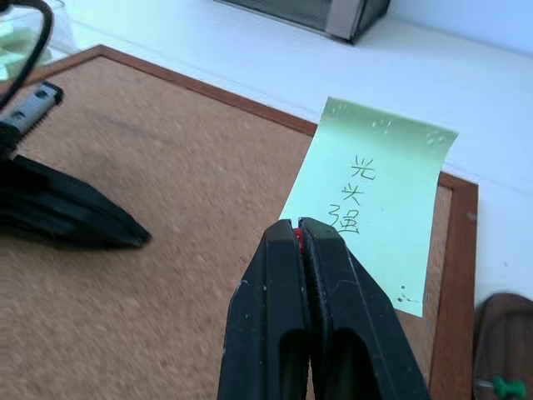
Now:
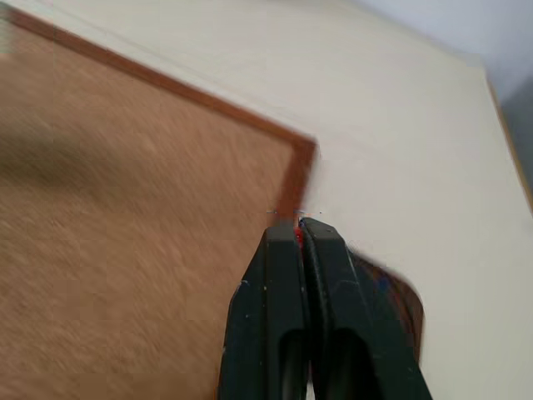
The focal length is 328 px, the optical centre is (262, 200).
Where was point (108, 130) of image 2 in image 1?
[272, 172]
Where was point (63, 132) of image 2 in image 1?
[236, 175]
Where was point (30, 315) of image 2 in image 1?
hidden
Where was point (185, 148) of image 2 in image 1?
hidden
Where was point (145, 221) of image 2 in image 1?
hidden
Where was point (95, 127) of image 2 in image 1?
[260, 169]
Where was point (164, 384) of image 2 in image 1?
out of view
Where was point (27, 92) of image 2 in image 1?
[203, 140]
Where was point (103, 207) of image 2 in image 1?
hidden
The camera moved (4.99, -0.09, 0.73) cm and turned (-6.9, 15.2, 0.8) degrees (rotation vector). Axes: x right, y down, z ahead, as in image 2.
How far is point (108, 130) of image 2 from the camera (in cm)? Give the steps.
Match in image 1: (272, 172)
Lens distortion: small
With the camera's turn undone = (272, 172) rotated by (6.9, -15.2, -0.8) degrees = (182, 130)
Parallax in x = 182 − 108 = 74 px
Pixels from centre = 182 − 262 = -80 px
Depth = (focal length × move right − pixels from centre × move ahead) ÷ parallax = (328 × 4.99 − (-80) × 0.73) ÷ 74 = (1636.72 − (-58.4)) ÷ 74 = 1695.12 ÷ 74 = 22.9 cm
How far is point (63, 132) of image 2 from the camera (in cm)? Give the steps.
Match in image 1: (236, 175)
Lens distortion: small
With the camera's turn undone = (236, 175) rotated by (6.9, -15.2, -0.8) degrees = (142, 133)
Parallax in x = 142 − 63 = 79 px
Pixels from centre = 142 − 262 = -120 px
Depth = (focal length × move right − pixels from centre × move ahead) ÷ parallax = (328 × 4.99 − (-120) × 0.73) ÷ 79 = (1636.72 − (-87.6)) ÷ 79 = 1724.32 ÷ 79 = 21.8 cm
